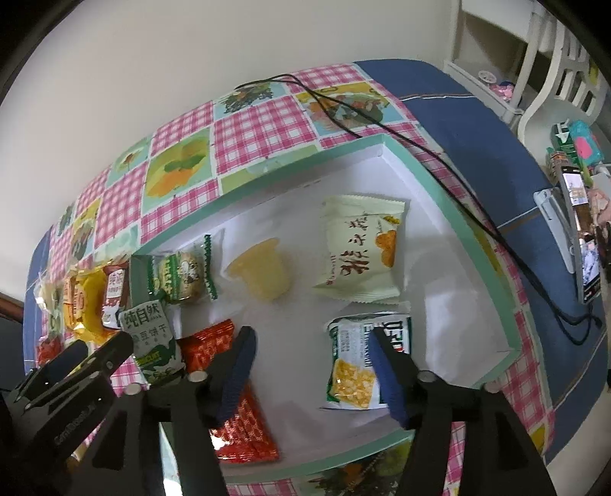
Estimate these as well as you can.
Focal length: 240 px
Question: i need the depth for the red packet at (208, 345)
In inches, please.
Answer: 6.6in

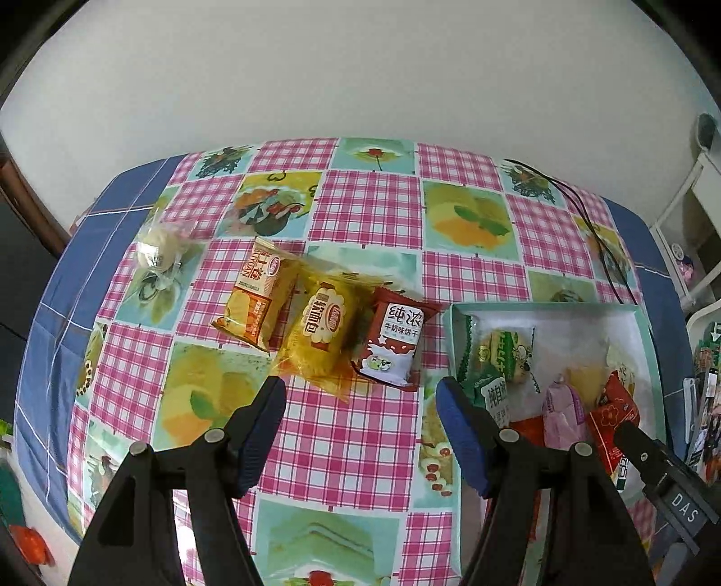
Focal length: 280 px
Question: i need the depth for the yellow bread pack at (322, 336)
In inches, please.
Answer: 7.6in

